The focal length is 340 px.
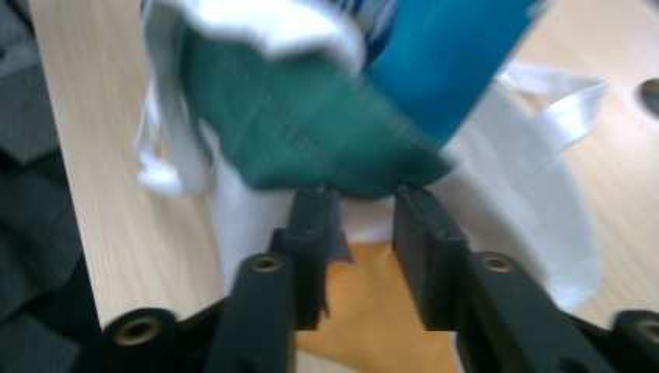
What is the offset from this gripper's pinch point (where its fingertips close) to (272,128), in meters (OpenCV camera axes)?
(-0.032, -0.031, 0.028)

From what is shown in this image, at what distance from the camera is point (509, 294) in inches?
2.41

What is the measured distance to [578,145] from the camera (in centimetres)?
29.6

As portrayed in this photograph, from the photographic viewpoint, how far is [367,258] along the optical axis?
25.3 centimetres

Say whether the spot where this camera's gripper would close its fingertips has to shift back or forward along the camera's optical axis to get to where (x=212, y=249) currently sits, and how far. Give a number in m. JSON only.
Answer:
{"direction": "forward", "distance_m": 0.152}

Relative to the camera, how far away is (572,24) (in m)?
0.350

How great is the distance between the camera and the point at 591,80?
0.322 metres

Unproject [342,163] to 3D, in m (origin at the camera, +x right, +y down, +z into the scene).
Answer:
(0.006, -0.009, 0.136)

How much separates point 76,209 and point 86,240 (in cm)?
3.0

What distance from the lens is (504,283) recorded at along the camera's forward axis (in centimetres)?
6.5

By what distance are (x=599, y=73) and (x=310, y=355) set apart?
0.369 m

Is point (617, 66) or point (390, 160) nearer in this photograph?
point (390, 160)

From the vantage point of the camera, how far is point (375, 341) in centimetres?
23.3

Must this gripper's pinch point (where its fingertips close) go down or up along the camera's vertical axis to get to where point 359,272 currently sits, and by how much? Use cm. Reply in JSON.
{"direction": "down", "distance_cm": 5.7}

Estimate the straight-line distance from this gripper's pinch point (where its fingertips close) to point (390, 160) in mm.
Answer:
30

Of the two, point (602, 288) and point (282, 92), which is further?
point (602, 288)

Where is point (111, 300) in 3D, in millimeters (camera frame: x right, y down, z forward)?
(-163, 86, 251)

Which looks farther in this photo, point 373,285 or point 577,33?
point 577,33

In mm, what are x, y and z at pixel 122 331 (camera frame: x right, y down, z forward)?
(-37, 26, 60)

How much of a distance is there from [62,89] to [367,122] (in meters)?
0.342

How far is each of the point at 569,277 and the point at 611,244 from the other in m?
0.053

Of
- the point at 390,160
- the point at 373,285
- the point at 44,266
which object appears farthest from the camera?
the point at 44,266

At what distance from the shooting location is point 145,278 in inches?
10.09

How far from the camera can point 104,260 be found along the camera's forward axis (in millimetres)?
262

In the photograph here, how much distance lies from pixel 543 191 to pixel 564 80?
0.131m

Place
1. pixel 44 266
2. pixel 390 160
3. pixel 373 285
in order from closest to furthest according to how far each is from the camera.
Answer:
pixel 390 160, pixel 373 285, pixel 44 266

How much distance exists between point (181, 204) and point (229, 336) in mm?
249
